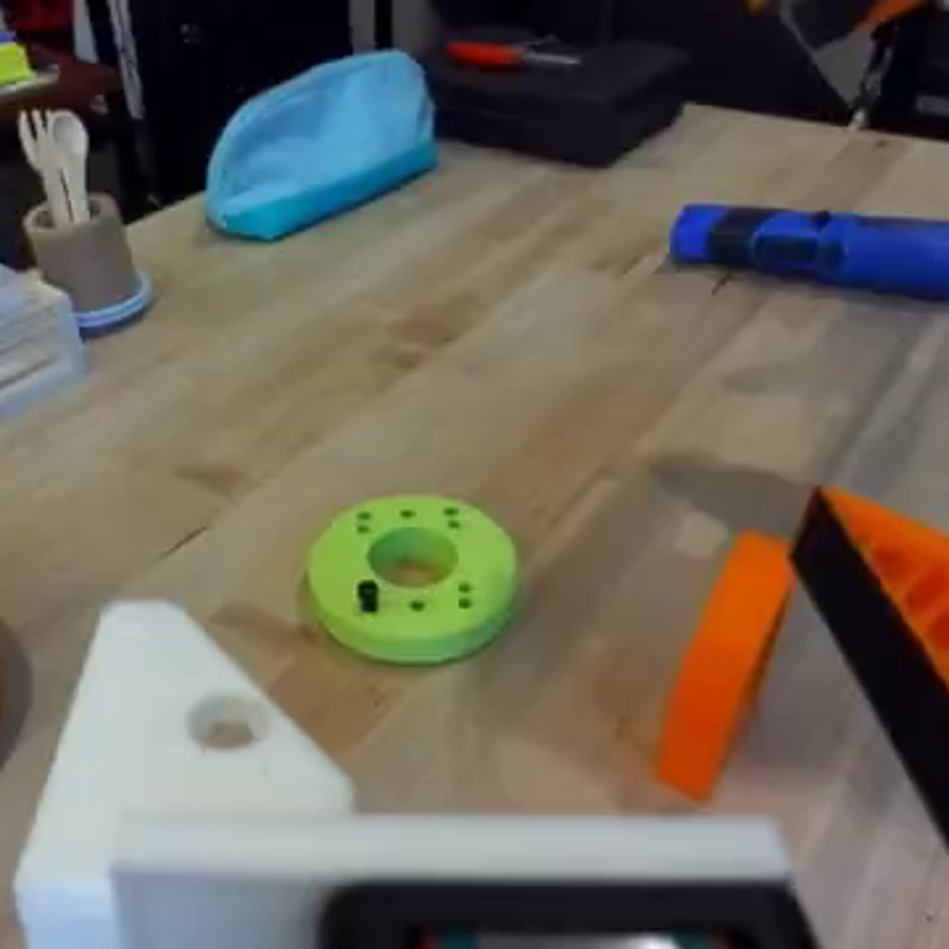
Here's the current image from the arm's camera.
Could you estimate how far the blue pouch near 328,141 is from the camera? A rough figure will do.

Its depth is about 73 cm.

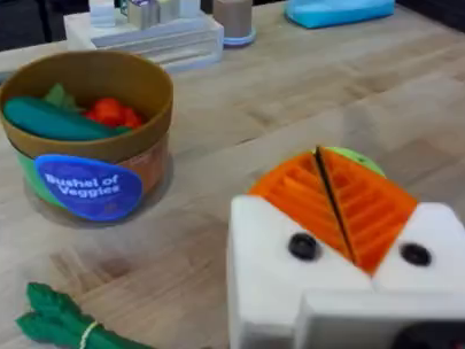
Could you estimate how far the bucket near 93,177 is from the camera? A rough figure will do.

Its depth is about 31 cm.

